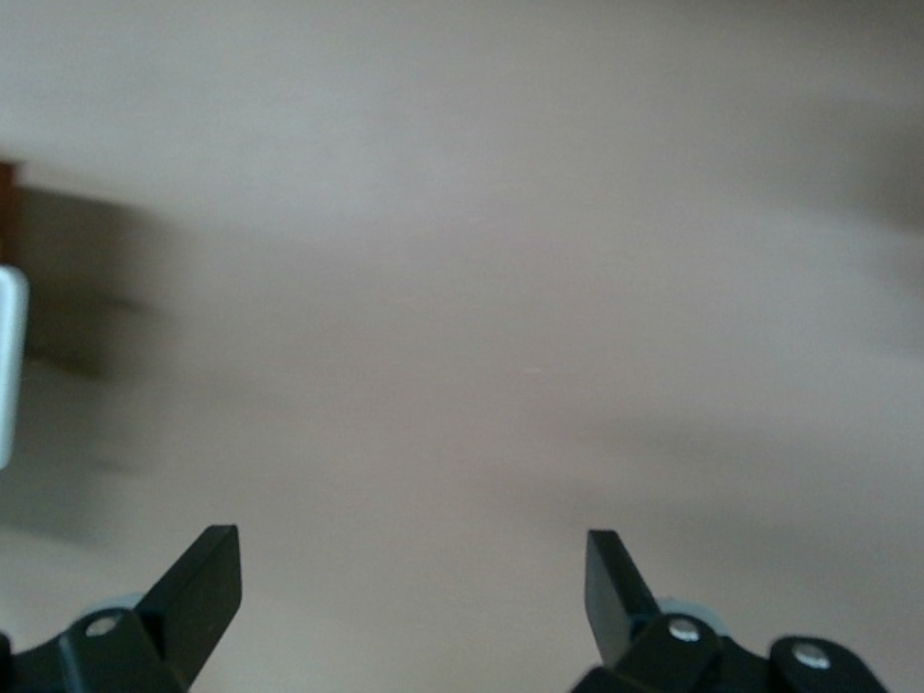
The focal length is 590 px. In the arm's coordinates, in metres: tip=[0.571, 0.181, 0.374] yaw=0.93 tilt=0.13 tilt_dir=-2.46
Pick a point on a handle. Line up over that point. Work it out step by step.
Handle: pixel (2, 367)
Going straight down, the gripper lands at: (494, 361)
Error right in the picture ≈ -0.361 m
Error up in the picture ≈ 0.012 m
Picture right, in the arm's axes = (cos(yaw), sin(yaw)) = (cos(0.93), sin(0.93)) = (0.598, 0.802)
Picture up, in the arm's axes = (-sin(yaw), cos(yaw)) = (-0.802, 0.598)
Move = error right × picture right + error up × picture up = -0.361 × (0.598, 0.802) + 0.012 × (-0.802, 0.598) = (-0.226, -0.282) m
Goal = tip + move = (0.571, 0.181) + (-0.226, -0.282) = (0.345, -0.101) m
Length of the move = √((-0.226)² + (-0.282)²) = 0.361 m
Lined up before moving (within 0.02 m)? 0.361 ≥ 0.02, so no
